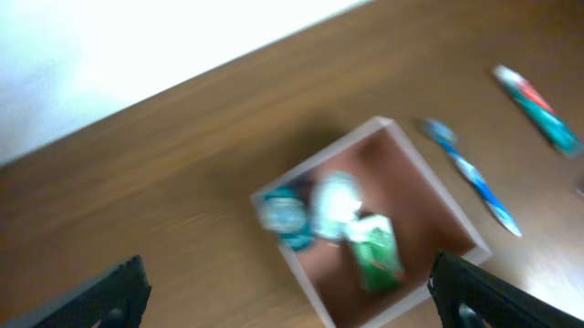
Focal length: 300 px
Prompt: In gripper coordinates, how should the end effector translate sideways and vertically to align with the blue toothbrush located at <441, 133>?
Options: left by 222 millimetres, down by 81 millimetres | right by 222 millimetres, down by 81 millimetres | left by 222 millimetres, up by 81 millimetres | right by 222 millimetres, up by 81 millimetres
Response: right by 222 millimetres, down by 81 millimetres

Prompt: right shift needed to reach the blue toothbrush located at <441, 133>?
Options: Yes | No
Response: Yes

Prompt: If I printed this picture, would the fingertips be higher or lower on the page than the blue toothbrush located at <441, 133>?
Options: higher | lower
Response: lower

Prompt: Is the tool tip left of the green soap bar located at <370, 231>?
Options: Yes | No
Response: Yes

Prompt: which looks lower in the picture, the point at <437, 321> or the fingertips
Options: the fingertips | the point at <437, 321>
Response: the point at <437, 321>

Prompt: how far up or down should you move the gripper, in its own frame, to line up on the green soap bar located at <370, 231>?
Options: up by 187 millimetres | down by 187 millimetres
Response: down by 187 millimetres

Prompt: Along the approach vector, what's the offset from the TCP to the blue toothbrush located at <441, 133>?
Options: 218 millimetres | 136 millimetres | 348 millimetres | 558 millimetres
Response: 348 millimetres

